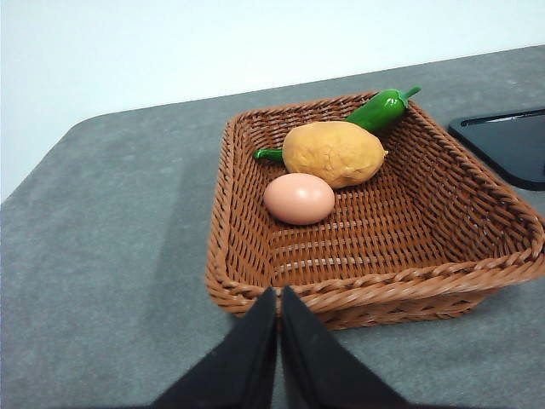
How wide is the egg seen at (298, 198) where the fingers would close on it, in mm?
Approximately 58mm.
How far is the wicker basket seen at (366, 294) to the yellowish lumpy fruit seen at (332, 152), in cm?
Approximately 16.6cm.
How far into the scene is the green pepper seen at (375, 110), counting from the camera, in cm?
Approximately 38.3cm.
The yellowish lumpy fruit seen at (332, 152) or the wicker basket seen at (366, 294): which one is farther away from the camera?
The yellowish lumpy fruit.
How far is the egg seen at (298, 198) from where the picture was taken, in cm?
Approximately 30.7cm.
